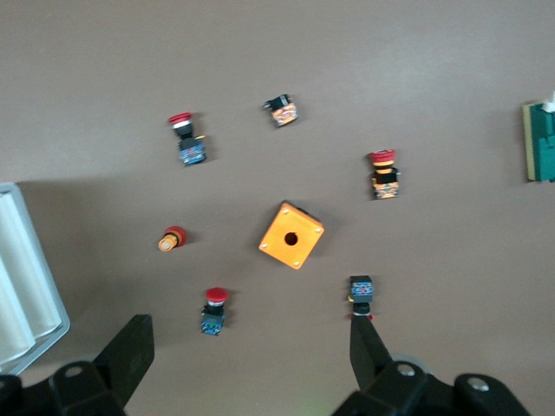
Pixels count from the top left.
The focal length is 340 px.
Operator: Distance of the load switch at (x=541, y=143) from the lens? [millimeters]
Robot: About 508 mm.
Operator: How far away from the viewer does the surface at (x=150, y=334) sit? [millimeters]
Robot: About 149 mm.
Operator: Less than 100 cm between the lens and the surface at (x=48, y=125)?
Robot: Yes.
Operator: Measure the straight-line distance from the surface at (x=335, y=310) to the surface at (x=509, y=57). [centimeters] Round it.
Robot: About 50 cm.
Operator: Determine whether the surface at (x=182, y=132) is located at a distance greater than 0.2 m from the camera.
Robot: Yes.
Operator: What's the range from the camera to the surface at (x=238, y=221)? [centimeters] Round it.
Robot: About 58 cm.
